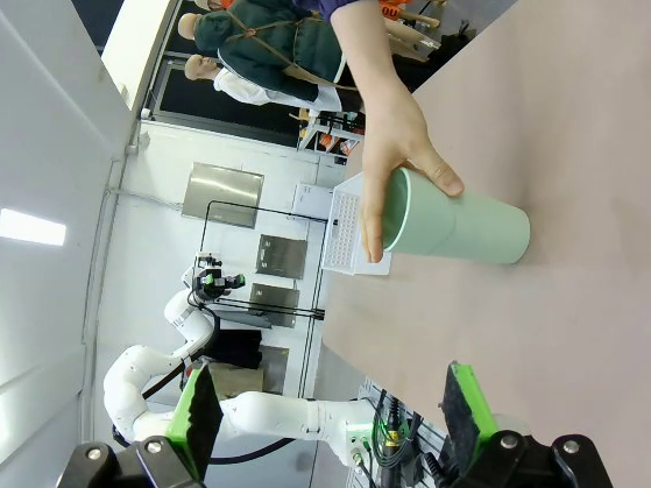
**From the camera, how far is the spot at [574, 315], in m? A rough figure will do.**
0.3

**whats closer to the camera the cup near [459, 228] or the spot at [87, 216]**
cup near [459, 228]

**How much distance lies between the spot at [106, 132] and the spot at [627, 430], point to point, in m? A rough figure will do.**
4.1

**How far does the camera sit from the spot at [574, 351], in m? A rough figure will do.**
0.3

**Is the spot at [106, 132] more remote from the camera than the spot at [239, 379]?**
No

